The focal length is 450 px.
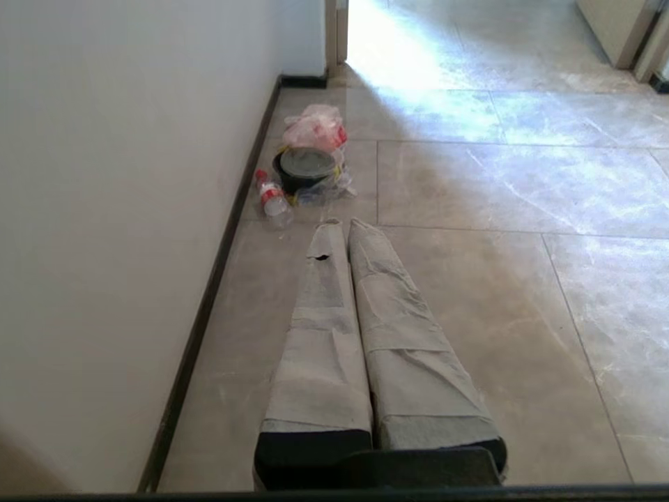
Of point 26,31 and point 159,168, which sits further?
point 159,168

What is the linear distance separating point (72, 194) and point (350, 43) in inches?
72.71

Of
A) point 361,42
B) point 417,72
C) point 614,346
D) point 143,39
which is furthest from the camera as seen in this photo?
point 361,42

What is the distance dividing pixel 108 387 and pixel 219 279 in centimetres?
47.2

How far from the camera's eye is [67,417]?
50.2 centimetres

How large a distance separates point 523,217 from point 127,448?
1041 millimetres

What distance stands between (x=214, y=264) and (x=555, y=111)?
4.243 feet

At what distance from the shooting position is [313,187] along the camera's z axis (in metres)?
1.227

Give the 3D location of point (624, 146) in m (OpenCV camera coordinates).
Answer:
(0.887, -0.319, 1.454)

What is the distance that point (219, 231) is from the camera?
3.485ft

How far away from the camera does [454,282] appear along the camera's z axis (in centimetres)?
104.7

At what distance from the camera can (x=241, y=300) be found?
3.268 feet

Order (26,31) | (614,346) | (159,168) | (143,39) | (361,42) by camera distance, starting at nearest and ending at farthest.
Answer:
(26,31) < (143,39) < (159,168) < (614,346) < (361,42)

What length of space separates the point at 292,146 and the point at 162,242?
2.200 ft

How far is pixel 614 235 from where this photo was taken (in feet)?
3.819

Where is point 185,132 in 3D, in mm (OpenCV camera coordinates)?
(-272, -215, 816)

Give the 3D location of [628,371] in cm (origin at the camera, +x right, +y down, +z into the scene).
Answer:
(55.4, 22.8, 88.8)

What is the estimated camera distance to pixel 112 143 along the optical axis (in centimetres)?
57.1

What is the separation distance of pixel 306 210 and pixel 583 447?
0.792 metres

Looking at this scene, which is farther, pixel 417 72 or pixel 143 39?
pixel 417 72

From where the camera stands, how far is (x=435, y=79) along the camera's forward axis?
1809 millimetres

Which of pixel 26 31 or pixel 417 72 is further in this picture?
pixel 417 72

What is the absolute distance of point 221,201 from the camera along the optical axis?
1.069 meters
